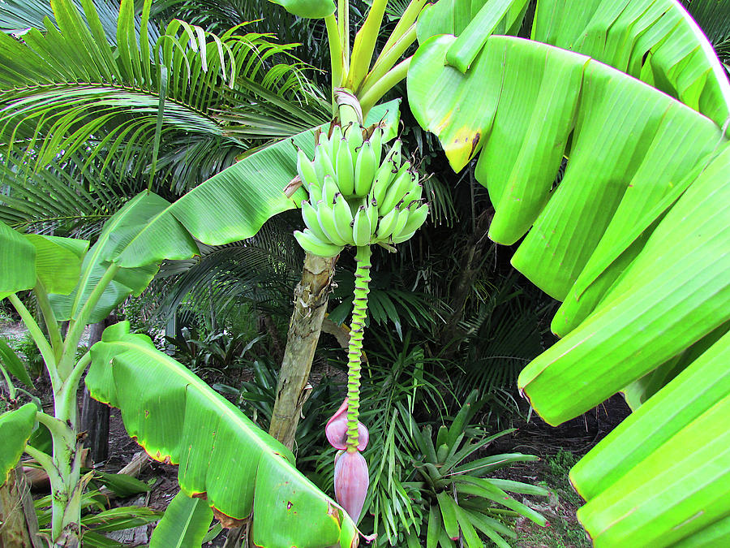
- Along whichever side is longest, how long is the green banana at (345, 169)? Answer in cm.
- 12.6 centimeters
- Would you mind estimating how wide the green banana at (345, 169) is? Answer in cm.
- 3.8 centimeters
